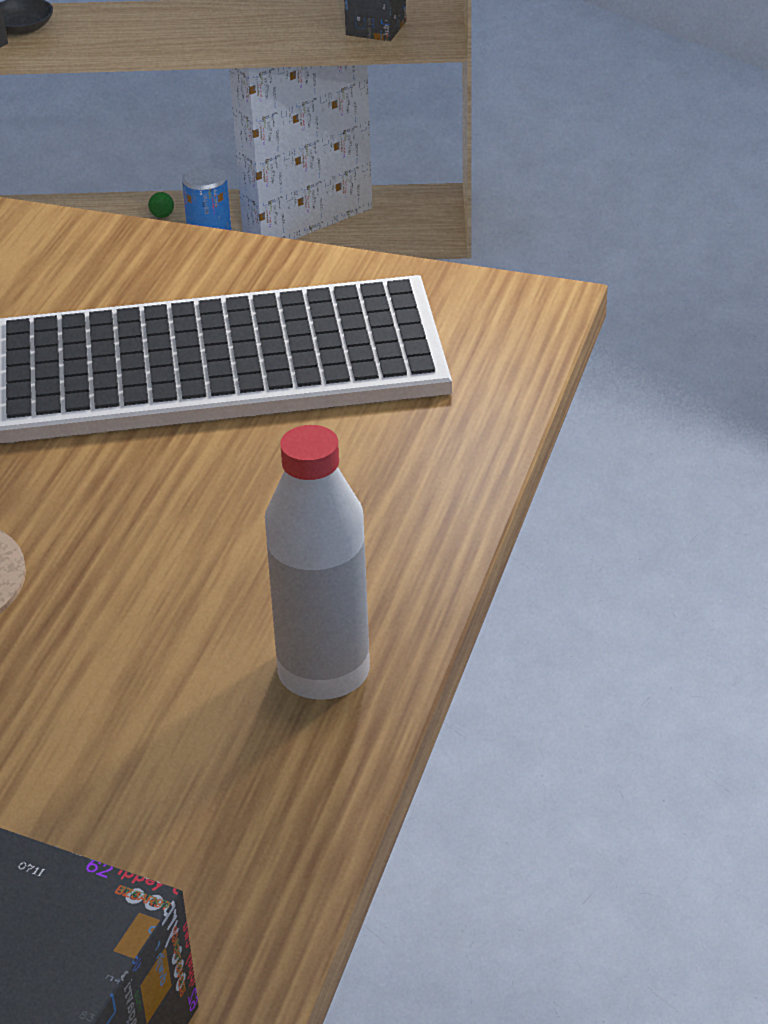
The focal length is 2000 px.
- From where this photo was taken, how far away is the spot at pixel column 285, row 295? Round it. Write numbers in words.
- one hundred forty centimetres
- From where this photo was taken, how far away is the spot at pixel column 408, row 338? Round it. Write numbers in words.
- one hundred thirty-five centimetres
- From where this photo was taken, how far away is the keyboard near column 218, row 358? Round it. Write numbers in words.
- one hundred thirty-four centimetres
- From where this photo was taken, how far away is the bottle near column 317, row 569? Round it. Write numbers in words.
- one hundred five centimetres
